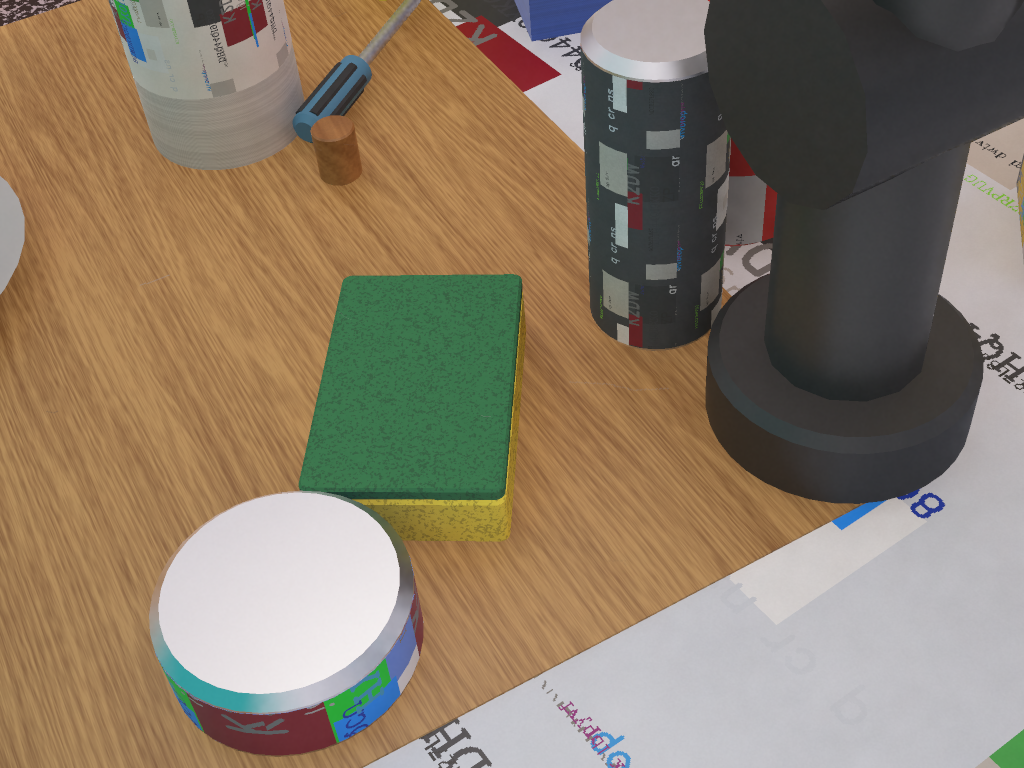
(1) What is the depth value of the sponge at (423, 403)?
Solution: 19.3 inches.
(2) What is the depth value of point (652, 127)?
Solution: 18.1 inches.
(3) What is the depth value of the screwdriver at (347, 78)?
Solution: 26.0 inches.
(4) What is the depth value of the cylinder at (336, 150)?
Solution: 24.2 inches.
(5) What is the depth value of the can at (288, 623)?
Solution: 16.7 inches.
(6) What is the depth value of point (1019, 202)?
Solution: 23.1 inches.
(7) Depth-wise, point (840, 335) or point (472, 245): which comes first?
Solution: Point (840, 335).
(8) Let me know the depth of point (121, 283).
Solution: 23.4 inches.
